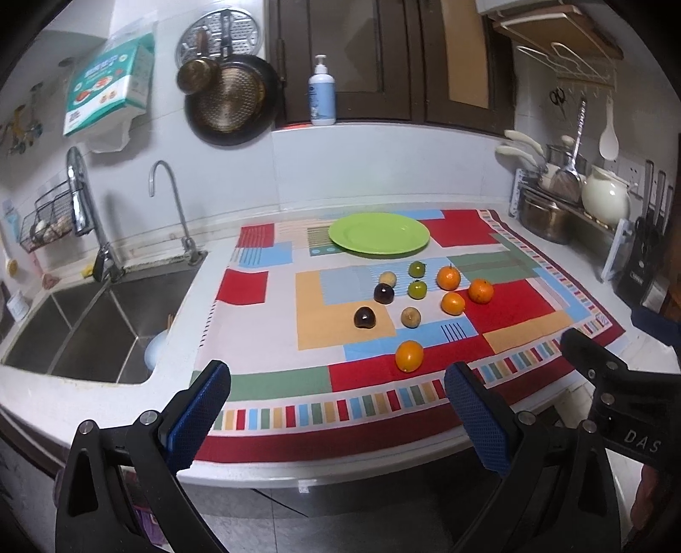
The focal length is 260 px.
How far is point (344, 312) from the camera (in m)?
0.368
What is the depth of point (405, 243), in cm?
52.3
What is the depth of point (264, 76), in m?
0.394
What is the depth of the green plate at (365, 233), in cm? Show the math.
Physical span ≈ 21.8 cm
Opposite edges: (329, 233), (429, 233)
Span in pixels = 429 - 329 = 100 px
Distance = focal length × physical span / span in pixels = 260 × 21.8 / 100 = 56.7 cm
